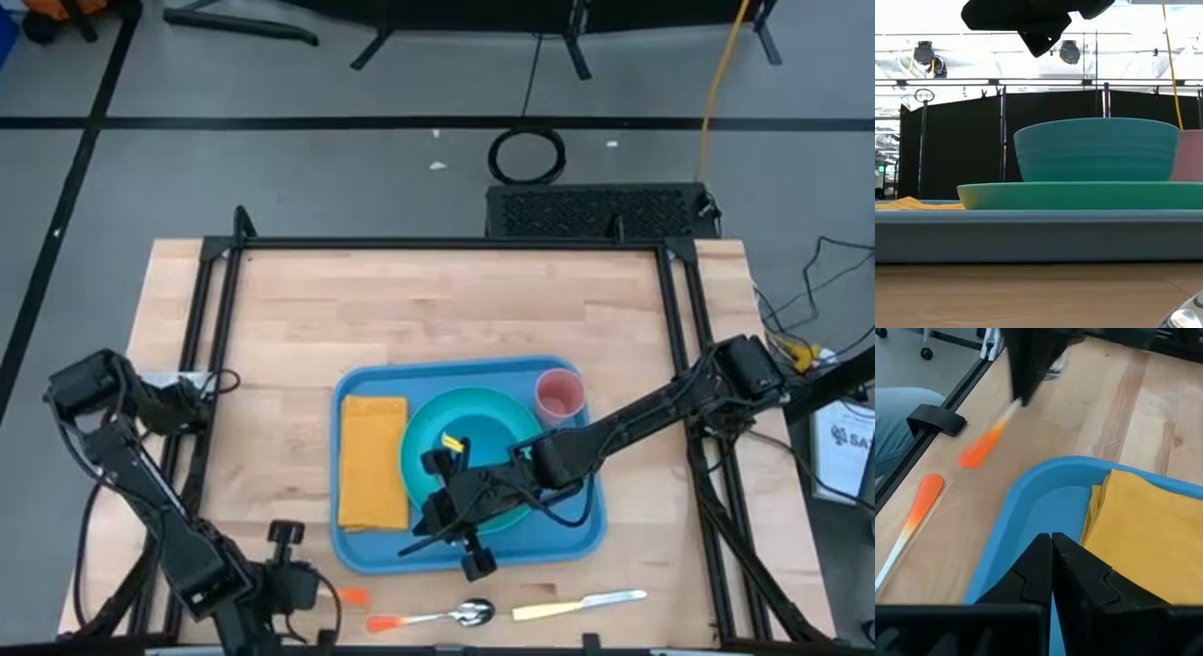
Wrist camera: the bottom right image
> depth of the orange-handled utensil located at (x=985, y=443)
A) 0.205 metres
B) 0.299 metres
B) 0.299 metres
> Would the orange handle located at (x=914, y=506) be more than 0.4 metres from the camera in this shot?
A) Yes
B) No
B) No
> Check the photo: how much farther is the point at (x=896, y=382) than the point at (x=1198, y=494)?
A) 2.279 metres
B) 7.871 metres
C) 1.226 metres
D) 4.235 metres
C) 1.226 metres
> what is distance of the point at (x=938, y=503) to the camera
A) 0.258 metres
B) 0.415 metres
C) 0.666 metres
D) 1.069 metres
A) 0.258 metres
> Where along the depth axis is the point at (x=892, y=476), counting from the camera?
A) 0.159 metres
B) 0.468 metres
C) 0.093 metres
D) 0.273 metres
D) 0.273 metres
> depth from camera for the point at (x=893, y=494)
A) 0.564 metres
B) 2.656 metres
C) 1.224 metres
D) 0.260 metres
D) 0.260 metres
